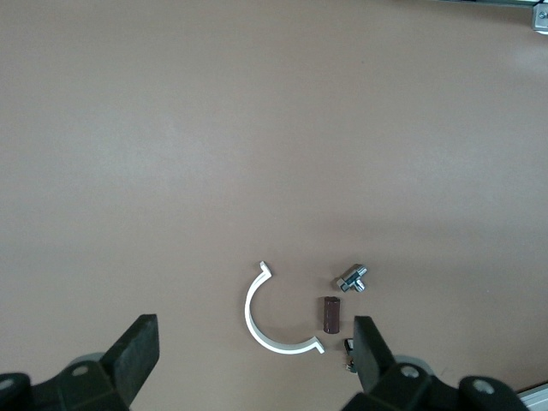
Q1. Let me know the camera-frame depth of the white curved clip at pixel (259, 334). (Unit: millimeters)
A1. 606

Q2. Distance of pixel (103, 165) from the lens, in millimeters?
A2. 588

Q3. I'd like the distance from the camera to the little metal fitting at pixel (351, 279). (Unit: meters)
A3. 0.599

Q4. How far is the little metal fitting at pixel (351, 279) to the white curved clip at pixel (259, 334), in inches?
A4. 7.7

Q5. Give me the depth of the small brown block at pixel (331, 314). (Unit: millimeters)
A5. 596

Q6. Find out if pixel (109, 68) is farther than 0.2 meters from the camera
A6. Yes

